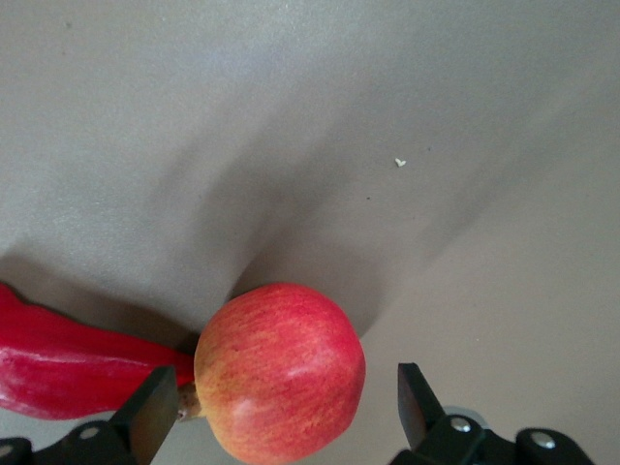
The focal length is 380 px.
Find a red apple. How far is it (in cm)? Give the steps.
Pixel: (281, 363)
Edge pixels: (203, 411), (355, 334)
Apparent span = sqrt((355 - 203)**2 + (411 - 334)**2) = 170 px
True span ~ 7.3 cm
Distance = focal length * true span / apparent span = 380 * 7.3 / 170 = 16.3 cm
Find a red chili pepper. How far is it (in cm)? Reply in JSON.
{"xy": [65, 368], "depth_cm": 16.4}
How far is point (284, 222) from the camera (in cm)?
18.6
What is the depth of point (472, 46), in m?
0.173
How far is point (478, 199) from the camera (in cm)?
20.0
